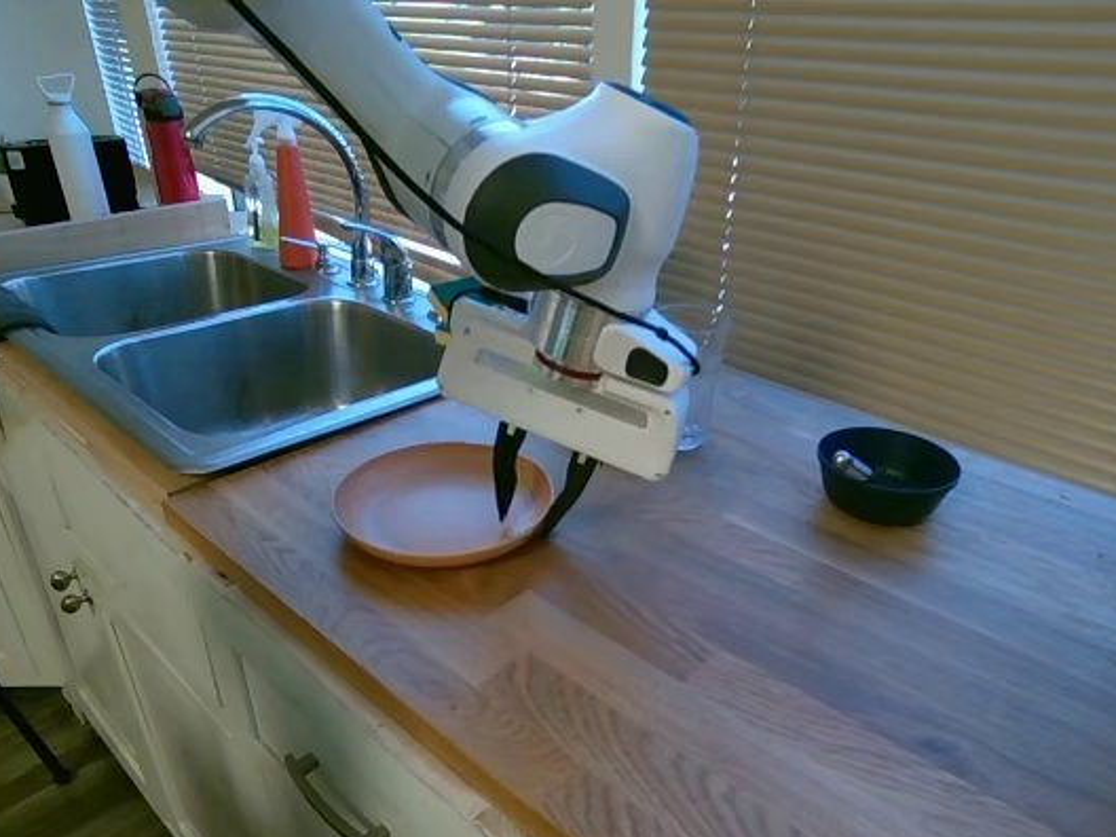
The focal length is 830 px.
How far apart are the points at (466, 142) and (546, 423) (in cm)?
22.0
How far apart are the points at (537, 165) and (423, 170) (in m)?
0.084
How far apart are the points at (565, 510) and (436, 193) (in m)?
0.277
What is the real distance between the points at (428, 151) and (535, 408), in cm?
20.4
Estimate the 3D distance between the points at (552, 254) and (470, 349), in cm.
15.6
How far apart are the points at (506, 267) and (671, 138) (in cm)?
13.1
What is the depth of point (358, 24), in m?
0.479
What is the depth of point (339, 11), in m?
0.467
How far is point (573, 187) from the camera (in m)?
0.475
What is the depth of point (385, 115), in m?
0.526
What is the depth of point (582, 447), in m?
0.640
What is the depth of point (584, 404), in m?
0.624
